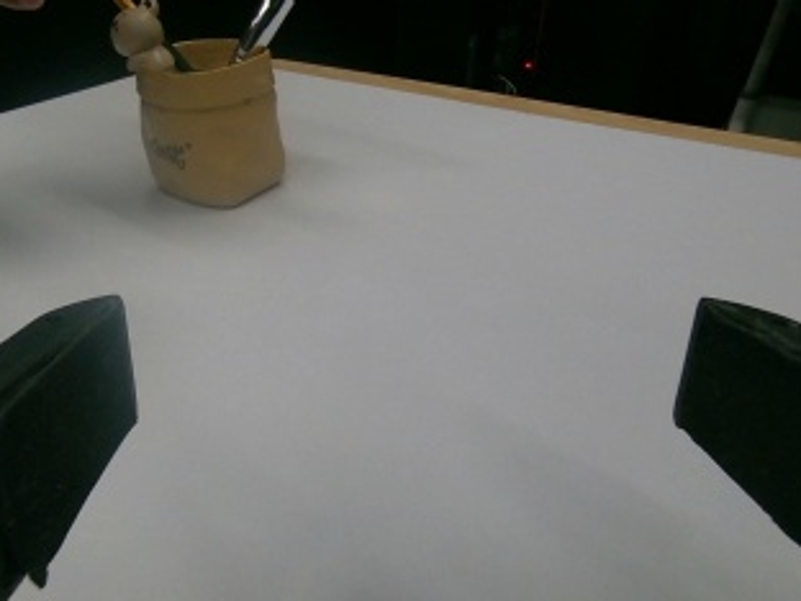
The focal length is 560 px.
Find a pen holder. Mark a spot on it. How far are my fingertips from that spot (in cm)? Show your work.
Where the fingertips would meet: pixel (396, 335), depth ≈ 11.2 cm
Pen holder: pixel (211, 139), depth ≈ 29.7 cm
Forward = object depth − fingertip depth = 29.7 − 11.2 = 18.5 cm
Right of the fingertips ≈ -8.4 cm
Down from the fingertips ≈ -9.1 cm
Distance = √(forward² + right² + down²) = √(18.5² + (-8.4)² + (-9.1)²) = 22.3 cm
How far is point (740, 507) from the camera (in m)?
0.152
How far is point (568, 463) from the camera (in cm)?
16.7
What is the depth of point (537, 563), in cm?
14.3
